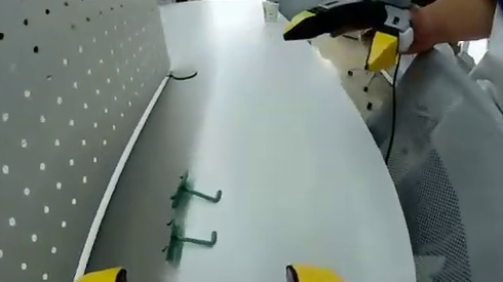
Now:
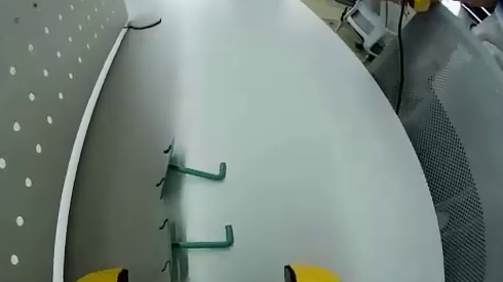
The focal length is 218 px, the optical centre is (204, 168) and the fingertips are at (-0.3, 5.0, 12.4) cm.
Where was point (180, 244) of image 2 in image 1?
[178, 238]
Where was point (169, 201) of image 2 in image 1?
[178, 211]
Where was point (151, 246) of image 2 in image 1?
[157, 236]
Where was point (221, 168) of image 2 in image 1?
[217, 194]
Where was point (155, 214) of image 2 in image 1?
[166, 217]
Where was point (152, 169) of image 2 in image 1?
[169, 188]
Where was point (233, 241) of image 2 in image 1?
[216, 242]
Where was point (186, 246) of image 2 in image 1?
[182, 240]
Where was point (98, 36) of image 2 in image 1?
[139, 79]
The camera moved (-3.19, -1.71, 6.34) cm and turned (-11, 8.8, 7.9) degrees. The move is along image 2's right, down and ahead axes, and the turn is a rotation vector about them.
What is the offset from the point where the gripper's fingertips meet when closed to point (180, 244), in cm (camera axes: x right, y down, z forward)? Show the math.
In image 1: (178, 238)
Lens distortion: small
Corrected for the turn = (178, 238) rotated by (11, -8.8, -7.9) degrees = (152, 200)
Parallax in y = 200 − 244 = -44 px
Pixels from centre = 200 − 168 = 32 px
Depth = (focal length × move down − pixels from centre × move ahead) / parallax = (218 × (-1.71) − 32 × 6.34) / (-44) = (-372.78 − 202.88) / (-44) = -575.66 / (-44) = 13.1 cm
Right of the camera ≈ -1.6 cm
Down from the camera ≈ 4.8 cm
Offset = (right, down, depth) − fingertips = (-1.6, 4.8, 13.1) − (-0.3, 5.0, 12.4) = (-1.3, -0.2, 0.7) cm
Is that point where the fingertips would close? maybe
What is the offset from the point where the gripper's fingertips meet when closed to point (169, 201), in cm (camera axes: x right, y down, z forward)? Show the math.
In image 1: (178, 211)
Lens distortion: small
Corrected for the turn = (178, 211) rotated by (11, -8.8, -7.9) degrees = (147, 175)
Parallax in y = 175 − 201 = -26 px
Pixels from centre = 175 − 168 = 7 px
Depth = (focal length × move down − pixels from centre × move ahead) / parallax = (218 × (-1.71) − 7 × 6.34) / (-26) = (-372.78 − 44.38) / (-26) = -417.16 / (-26) = 16.0 cm
Right of the camera = (x − centre x) × depth / focal length = (169 − 204) × 16.0 / 218 = -2.6 cm
Down from the camera = (y − centre y) × depth / focal length = (201 − 168) × 16.0 / 218 = 2.4 cm
Offset = (right, down, depth) − fingertips = (-2.6, 2.4, 16.0) − (-0.3, 5.0, 12.4) = (-2.3, -2.6, 3.6) cm
Is that point where the fingertips would close? no
